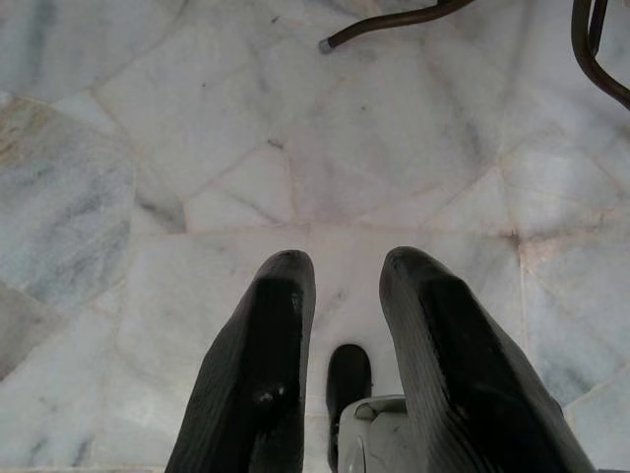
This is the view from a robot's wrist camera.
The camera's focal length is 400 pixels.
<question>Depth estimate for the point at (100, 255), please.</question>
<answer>71.7 cm.</answer>
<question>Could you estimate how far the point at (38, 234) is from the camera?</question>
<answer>73.0 cm.</answer>
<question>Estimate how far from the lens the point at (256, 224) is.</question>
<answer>72.4 cm.</answer>
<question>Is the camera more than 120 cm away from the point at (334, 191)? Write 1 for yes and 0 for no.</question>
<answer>0</answer>
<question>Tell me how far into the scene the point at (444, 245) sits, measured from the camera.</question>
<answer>70.1 cm.</answer>
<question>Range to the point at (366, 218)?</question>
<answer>71.8 cm.</answer>
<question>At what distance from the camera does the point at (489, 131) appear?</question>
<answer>76.3 cm.</answer>
